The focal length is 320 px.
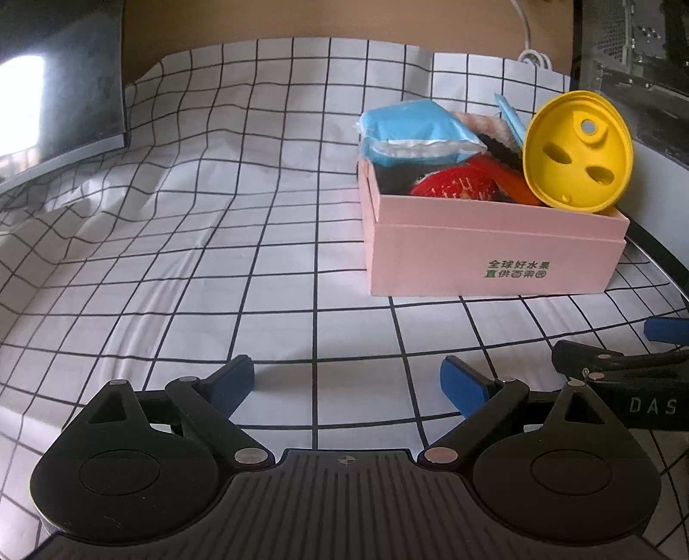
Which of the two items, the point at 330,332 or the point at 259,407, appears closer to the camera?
the point at 259,407

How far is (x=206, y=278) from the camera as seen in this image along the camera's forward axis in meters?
0.218

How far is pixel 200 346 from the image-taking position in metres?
0.171

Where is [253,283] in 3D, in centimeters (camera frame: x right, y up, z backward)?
(-6.3, 0.1, -21.4)

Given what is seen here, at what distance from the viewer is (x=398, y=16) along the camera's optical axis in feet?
0.952

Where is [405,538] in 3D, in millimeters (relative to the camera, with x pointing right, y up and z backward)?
(10, -40, -39)

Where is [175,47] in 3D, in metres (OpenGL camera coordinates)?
(-0.233, 0.325, -0.301)

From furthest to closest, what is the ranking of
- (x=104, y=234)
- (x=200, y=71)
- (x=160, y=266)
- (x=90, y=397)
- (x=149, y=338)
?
(x=200, y=71) > (x=104, y=234) > (x=160, y=266) > (x=149, y=338) > (x=90, y=397)

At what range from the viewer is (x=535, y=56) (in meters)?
0.280

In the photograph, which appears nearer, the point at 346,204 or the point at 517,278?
the point at 517,278

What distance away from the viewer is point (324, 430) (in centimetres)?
13.3

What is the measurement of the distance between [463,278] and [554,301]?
7.8 cm

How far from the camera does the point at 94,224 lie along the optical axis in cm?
27.3

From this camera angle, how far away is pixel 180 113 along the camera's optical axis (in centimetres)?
32.4

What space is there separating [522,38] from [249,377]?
1.616ft

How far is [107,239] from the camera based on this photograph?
0.884 ft

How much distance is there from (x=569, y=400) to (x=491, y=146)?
0.669ft

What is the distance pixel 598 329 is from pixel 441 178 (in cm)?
15.2

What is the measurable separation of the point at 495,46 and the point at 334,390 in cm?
44.3

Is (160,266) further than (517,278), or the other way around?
(160,266)

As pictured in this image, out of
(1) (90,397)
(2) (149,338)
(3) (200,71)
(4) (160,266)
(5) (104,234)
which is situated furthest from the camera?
(3) (200,71)

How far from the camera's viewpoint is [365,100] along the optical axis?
0.341m

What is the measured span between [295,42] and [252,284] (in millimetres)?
317
